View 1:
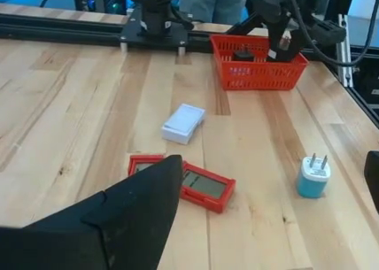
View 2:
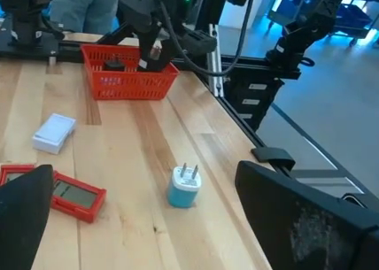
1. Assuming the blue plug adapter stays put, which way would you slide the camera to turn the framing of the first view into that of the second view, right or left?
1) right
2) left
1)
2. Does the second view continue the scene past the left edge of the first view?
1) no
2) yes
1)
